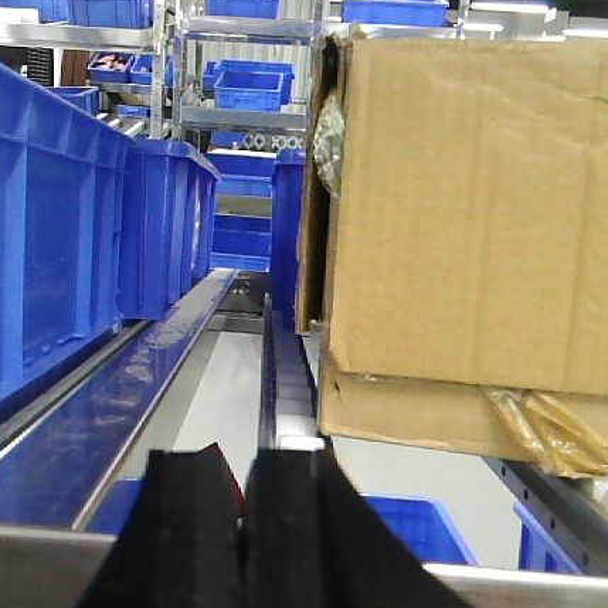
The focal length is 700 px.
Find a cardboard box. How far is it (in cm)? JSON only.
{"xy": [493, 234], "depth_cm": 31.6}
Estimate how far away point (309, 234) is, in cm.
36.1
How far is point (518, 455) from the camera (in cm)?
33.3
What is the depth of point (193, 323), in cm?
62.6
